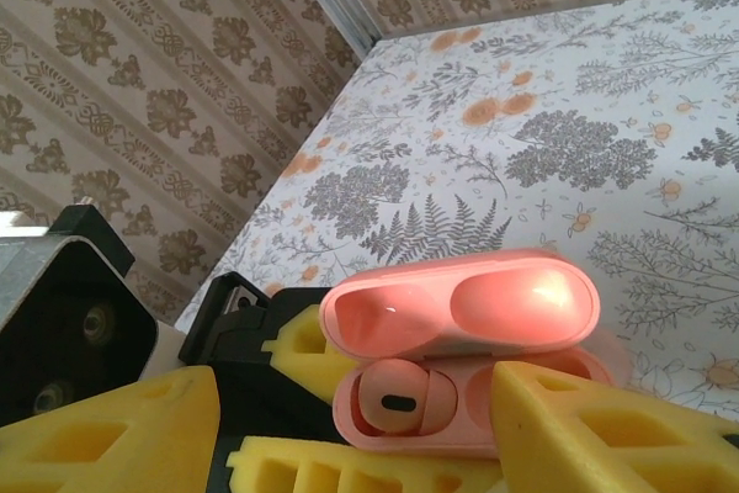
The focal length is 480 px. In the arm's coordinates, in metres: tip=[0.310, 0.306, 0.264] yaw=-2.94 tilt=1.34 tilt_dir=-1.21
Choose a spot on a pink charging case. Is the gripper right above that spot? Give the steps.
Pink charging case: pixel (444, 431)
Spot straight below the gripper: (386, 409)
Error right in the image ≈ 0.008 m
Error up in the image ≈ -0.004 m
Image right, in the arm's axes = (cos(yaw), sin(yaw)) = (cos(-2.94), sin(-2.94)) = (-0.980, -0.200)
Image up, in the arm's axes = (-sin(yaw), cos(yaw)) = (0.200, -0.980)
Move = error right · image right + error up · image up = 0.008 · (-0.980, -0.200) + (-0.004) · (0.200, -0.980) = (-0.009, 0.002) m
Target = tip + move = (0.310, 0.306) + (-0.009, 0.002) = (0.301, 0.308) m
Distance to move = √((-0.009)² + 0.002²) = 0.009 m
Lined up (within 0.02 m)? 0.009 < 0.02, so yes
